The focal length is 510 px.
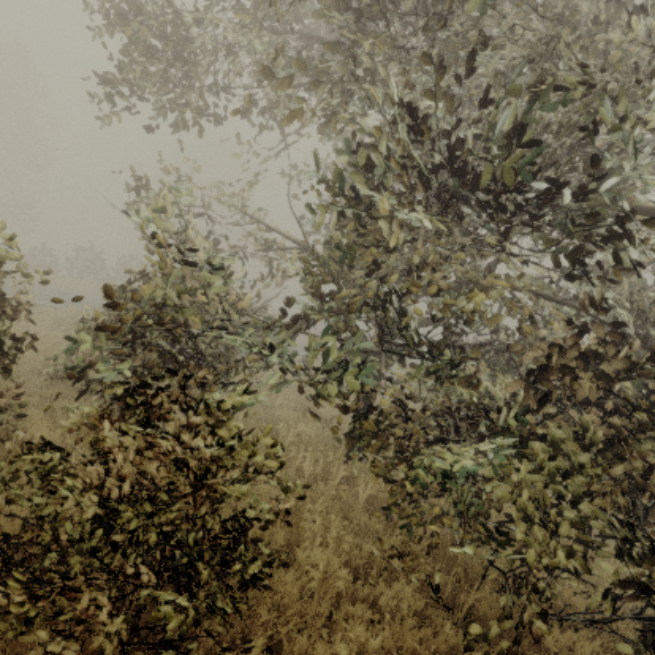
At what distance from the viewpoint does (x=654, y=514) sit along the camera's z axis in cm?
504

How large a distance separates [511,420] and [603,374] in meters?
0.88

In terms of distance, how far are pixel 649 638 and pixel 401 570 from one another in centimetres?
253

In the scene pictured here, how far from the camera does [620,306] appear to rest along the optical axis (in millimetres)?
7988

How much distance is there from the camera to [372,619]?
5179 millimetres

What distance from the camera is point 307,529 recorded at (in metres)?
5.39

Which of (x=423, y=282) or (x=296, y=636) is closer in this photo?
(x=296, y=636)

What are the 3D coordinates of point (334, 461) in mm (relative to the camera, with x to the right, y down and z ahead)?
(116, 2283, 8407)

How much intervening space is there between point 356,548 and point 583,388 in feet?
11.7

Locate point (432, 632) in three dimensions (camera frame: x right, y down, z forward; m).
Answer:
(0.95, 2.78, 4.42)

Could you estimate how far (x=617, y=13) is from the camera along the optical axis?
19.1ft

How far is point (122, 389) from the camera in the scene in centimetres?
333

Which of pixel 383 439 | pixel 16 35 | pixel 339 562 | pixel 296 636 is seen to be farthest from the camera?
pixel 16 35

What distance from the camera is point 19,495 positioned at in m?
3.05

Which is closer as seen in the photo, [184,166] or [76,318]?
[76,318]

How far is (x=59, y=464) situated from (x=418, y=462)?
2.83 metres

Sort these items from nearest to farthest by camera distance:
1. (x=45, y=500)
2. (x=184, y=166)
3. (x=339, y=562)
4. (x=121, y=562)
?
(x=121, y=562) < (x=45, y=500) < (x=339, y=562) < (x=184, y=166)

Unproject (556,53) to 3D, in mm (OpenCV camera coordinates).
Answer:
(1973, -2350, 4593)

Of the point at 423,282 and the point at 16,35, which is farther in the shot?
the point at 16,35

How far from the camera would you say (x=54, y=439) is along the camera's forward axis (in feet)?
20.9
